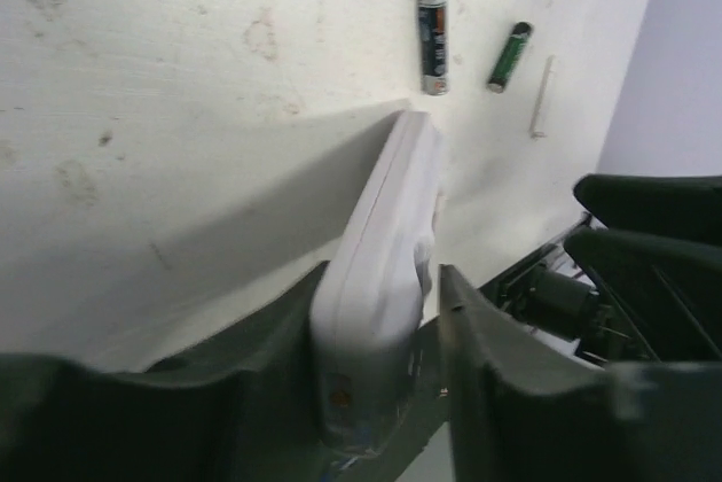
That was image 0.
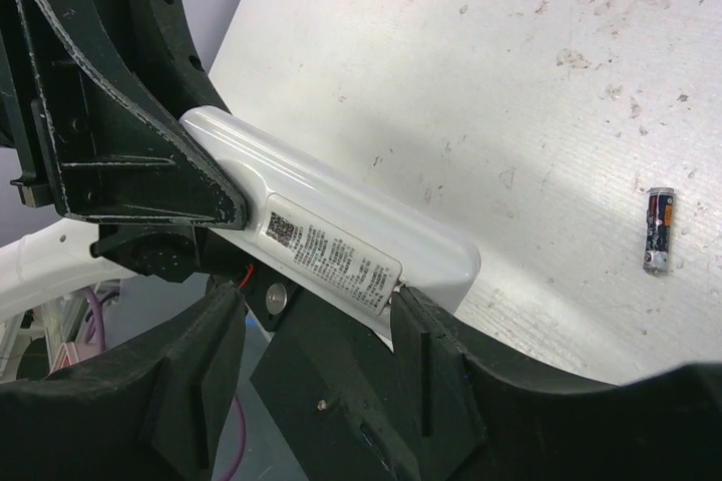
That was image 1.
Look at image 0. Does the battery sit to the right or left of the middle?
right
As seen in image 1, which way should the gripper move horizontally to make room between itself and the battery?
left
